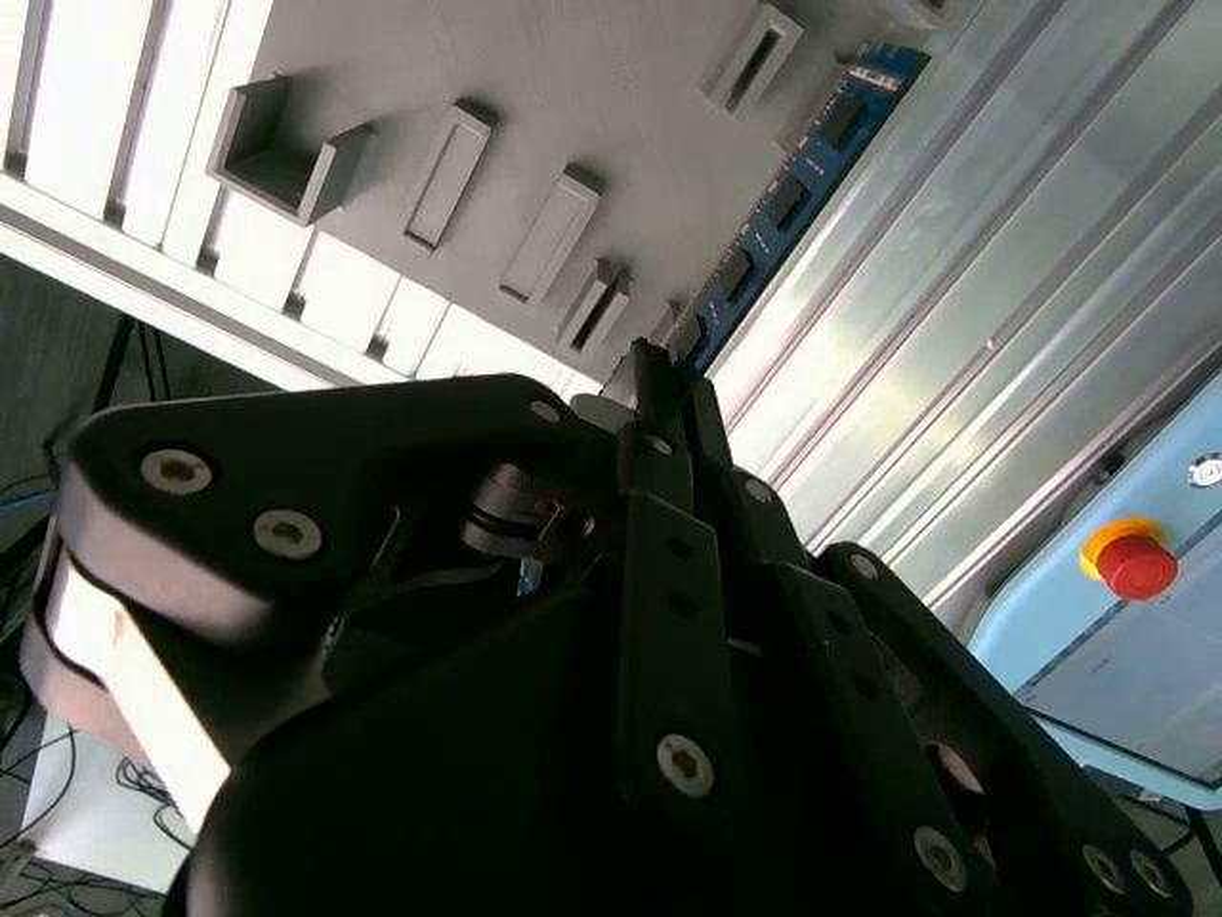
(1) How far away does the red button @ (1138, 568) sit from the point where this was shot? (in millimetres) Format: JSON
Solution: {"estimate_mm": 328}
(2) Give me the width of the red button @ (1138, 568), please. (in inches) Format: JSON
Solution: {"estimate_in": 1}
